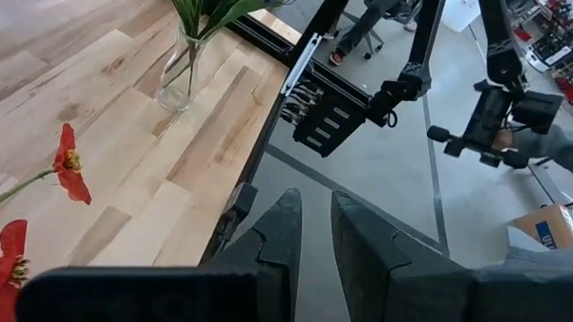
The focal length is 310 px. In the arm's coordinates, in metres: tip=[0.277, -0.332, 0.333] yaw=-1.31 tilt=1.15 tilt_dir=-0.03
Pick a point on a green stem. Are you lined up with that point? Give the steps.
Green stem: pixel (6, 196)
Where the gripper would land if lowered vertically: below the image
Offset right in the image ~ -0.171 m
Offset up in the image ~ 0.126 m
Image right, in the arm's axes = (cos(yaw), sin(yaw)) = (cos(-1.31), sin(-1.31)) = (0.258, -0.966)
Image up, in the arm's axes = (-sin(yaw), cos(yaw)) = (0.966, 0.258)
Move = offset right * image right + offset up * image up = -0.171 * (0.258, -0.966) + 0.126 * (0.966, 0.258) = (0.078, 0.198) m
Goal = tip + move = (0.277, -0.332) + (0.078, 0.198) = (0.355, -0.134) m
Distance to move = sqrt(0.078**2 + 0.198**2) = 0.213 m
Lined up (within 0.02 m)? 0.213 >= 0.02, so no
